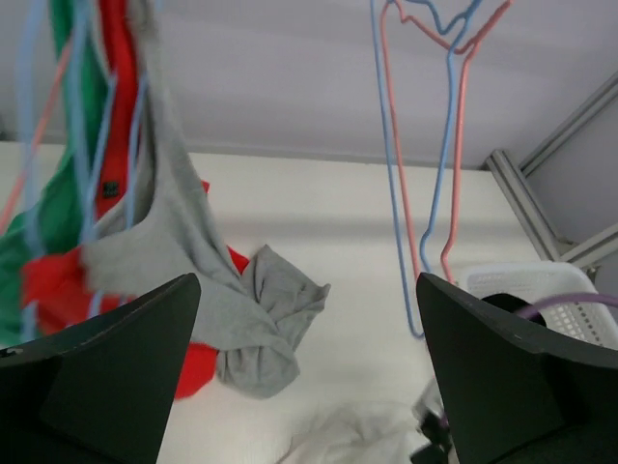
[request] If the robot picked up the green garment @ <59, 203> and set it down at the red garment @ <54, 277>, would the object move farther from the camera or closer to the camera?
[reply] Closer.
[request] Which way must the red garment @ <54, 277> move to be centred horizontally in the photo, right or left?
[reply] Right.
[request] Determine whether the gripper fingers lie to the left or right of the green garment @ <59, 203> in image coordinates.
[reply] Right.
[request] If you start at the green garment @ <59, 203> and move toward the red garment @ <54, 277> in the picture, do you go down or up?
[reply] Down.
